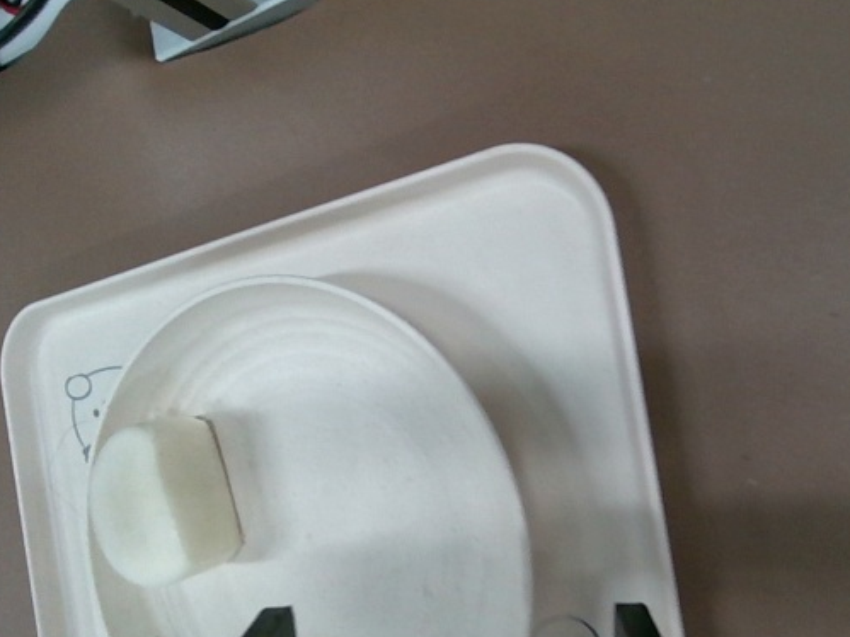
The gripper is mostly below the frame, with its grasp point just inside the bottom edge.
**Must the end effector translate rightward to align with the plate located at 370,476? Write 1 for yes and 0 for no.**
0

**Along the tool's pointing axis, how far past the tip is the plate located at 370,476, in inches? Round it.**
about 3 in

